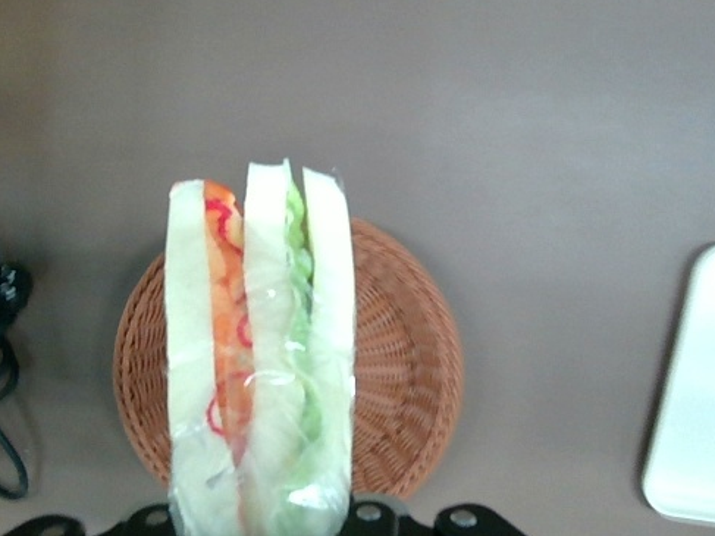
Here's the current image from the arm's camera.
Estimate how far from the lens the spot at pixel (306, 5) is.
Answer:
roughly 489 mm
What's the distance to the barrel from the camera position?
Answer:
I'd need a view that shows the barrel, and this one doesn't.
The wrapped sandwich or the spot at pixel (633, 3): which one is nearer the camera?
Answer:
the wrapped sandwich
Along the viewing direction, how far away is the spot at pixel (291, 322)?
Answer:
roughly 137 mm
